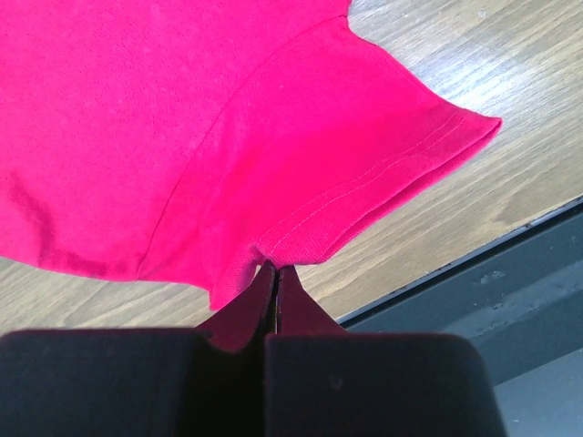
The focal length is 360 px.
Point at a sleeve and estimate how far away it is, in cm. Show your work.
Position in the image: (331, 136)
Endpoints: (141, 268), (413, 76)
Apparent size = sqrt((413 - 141)**2 + (268 - 76)**2) = 333 px
True size ~ 21.6 cm
Depth = focal length * true size / apparent size = 360 * 21.6 / 333 = 23.4 cm
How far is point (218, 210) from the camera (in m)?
0.235
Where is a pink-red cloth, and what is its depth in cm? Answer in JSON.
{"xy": [189, 141], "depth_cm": 22.1}
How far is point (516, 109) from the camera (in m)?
0.228
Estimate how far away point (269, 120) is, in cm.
21.7
